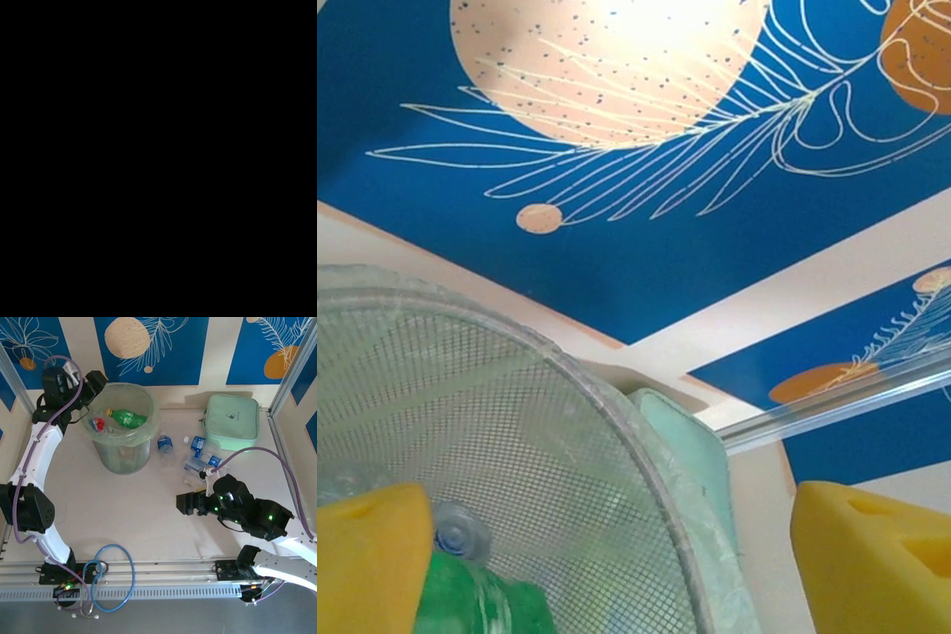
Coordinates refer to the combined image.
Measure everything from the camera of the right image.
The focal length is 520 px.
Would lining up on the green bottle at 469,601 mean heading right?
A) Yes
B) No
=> B
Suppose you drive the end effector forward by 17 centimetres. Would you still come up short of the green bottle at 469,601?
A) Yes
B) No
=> B
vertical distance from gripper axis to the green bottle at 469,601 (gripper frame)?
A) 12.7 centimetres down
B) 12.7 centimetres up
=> A
